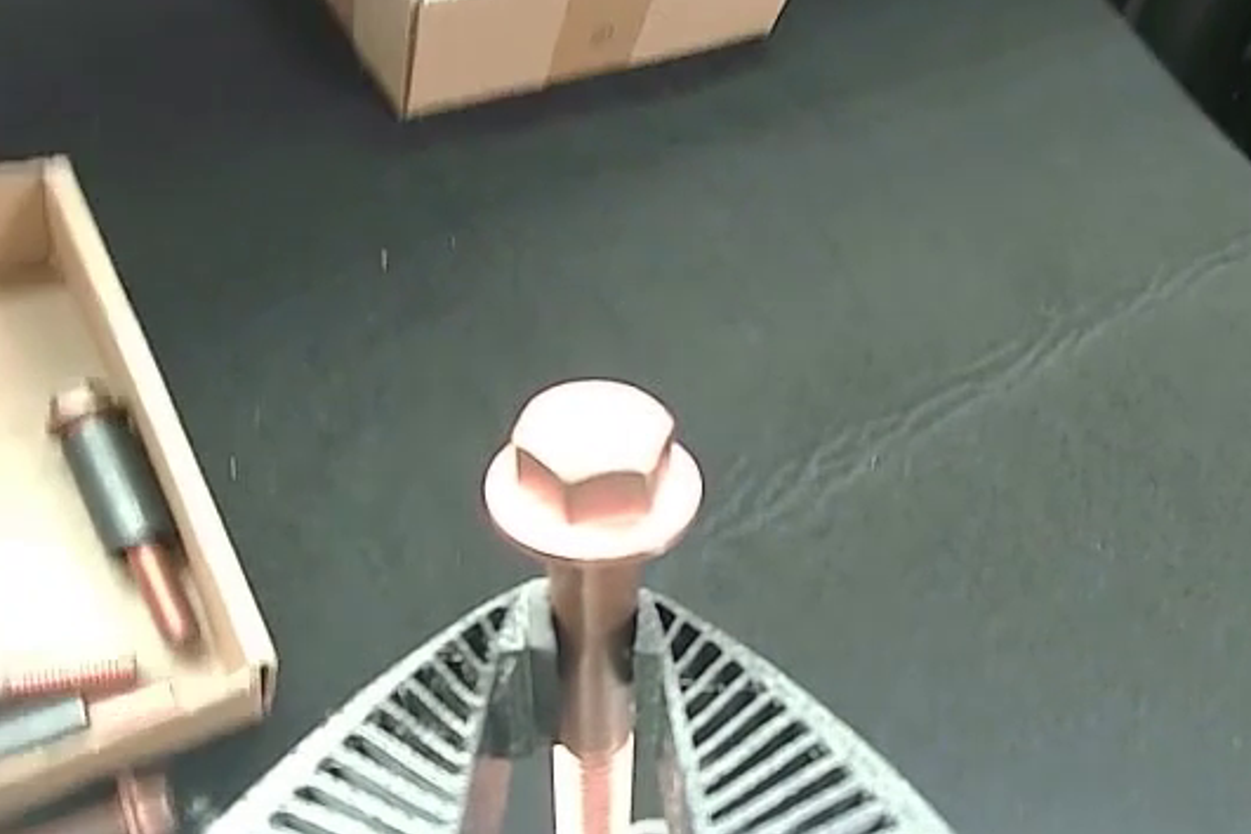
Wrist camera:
The span of the copper-coloured bolt at 102,453 along its longest direction is 9 centimetres.
The cardboard box at 38,312 and the copper-coloured bolt at 102,453 differ in depth, and the closer of them is the copper-coloured bolt.
